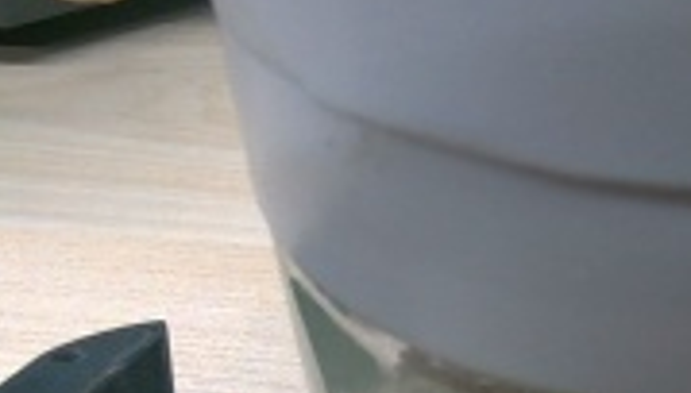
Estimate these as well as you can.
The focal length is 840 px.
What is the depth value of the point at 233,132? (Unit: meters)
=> Looks like 0.256 m.
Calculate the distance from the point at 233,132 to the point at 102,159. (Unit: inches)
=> Just about 1.4 in.
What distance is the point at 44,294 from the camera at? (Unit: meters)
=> Roughly 0.205 m from the viewpoint.
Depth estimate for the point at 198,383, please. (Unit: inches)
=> Looks like 6.9 in.
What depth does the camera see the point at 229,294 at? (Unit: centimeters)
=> Roughly 19.6 cm.
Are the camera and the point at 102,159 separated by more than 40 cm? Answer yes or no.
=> no
